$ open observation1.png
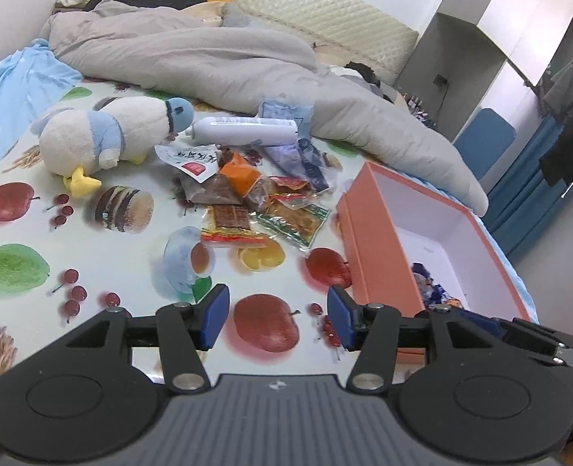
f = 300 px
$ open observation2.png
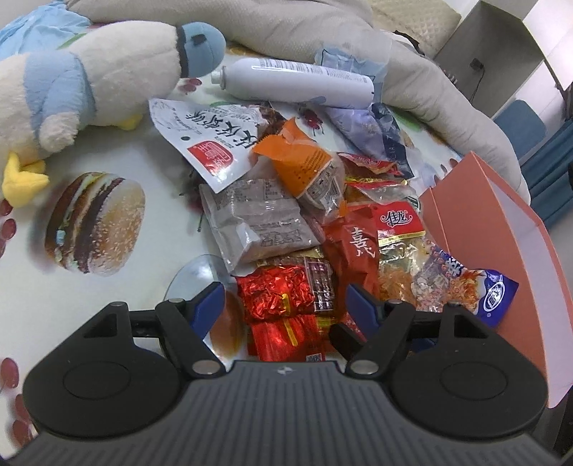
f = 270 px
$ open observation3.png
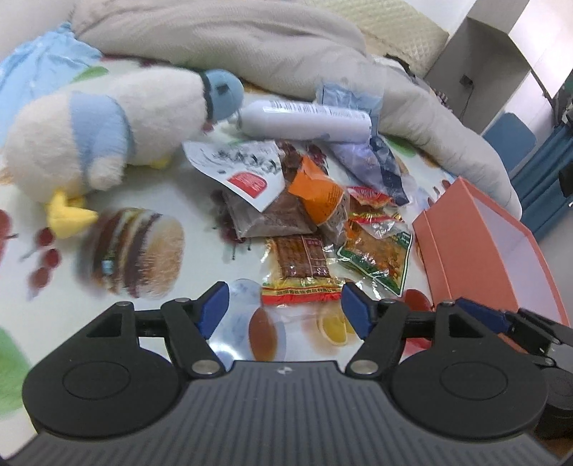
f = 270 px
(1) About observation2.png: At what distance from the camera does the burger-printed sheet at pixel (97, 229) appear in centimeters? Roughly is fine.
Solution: 17 cm
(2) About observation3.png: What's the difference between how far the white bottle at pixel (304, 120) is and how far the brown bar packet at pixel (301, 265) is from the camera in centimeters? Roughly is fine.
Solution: 9 cm
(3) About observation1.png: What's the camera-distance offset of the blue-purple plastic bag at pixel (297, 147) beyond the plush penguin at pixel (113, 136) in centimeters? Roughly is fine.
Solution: 28 cm
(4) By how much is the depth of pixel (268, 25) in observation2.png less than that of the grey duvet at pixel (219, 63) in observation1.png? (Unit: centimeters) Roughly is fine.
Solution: 30 cm
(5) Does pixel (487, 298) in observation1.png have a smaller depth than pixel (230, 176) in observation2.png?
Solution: No
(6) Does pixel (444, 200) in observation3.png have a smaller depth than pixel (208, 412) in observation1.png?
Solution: No
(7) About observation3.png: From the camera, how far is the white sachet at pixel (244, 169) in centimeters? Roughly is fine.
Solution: 26 cm
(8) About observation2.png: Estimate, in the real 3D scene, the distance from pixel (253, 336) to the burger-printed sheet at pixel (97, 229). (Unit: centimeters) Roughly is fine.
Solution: 14 cm
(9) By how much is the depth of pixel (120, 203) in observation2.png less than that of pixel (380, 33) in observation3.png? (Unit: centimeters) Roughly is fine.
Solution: 114 cm
